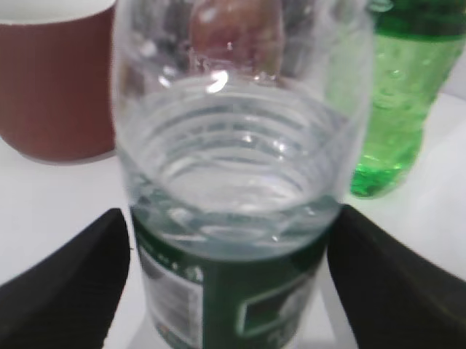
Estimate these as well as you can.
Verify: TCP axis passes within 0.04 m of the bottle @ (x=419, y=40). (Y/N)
N
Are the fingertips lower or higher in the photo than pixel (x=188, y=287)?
higher
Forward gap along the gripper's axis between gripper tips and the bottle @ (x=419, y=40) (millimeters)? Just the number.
50
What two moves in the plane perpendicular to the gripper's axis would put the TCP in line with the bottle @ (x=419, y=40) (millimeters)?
right 77 / up 58
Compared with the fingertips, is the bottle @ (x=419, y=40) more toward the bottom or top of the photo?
top
